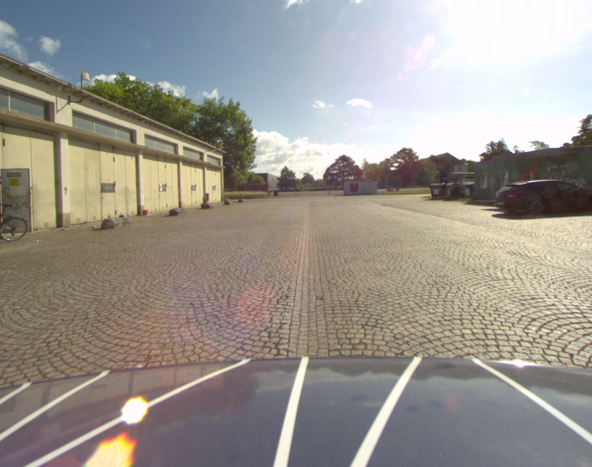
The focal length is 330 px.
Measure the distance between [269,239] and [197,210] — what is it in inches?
597

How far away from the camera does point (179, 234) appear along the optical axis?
1193cm

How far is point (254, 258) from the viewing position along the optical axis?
8.10 m

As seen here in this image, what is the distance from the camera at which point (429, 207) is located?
70.4 ft

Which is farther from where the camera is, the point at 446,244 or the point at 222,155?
the point at 222,155

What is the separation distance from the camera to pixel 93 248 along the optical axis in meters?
9.50

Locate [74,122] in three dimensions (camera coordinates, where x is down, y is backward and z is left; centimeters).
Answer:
(-466, -1370, 922)

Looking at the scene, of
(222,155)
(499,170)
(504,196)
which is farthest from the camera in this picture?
(222,155)

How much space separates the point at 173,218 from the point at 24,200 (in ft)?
25.3

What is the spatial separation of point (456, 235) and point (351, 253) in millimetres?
3970

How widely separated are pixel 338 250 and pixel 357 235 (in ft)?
7.61

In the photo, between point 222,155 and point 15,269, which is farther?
point 222,155

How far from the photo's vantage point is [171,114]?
115 ft

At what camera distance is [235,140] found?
42.8m

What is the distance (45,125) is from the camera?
11635mm

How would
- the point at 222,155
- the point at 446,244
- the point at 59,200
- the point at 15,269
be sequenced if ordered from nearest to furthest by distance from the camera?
the point at 15,269
the point at 446,244
the point at 59,200
the point at 222,155

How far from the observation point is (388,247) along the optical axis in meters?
8.73

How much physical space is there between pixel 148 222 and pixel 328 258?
12025 mm

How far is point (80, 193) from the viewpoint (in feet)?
46.7

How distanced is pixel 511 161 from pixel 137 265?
74.2 feet

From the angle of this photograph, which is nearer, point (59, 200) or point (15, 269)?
point (15, 269)

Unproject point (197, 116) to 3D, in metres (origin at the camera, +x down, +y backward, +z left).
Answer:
(-14.04, -38.76, 11.75)

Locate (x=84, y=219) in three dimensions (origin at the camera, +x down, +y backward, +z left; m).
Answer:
(-0.66, -14.63, 9.06)
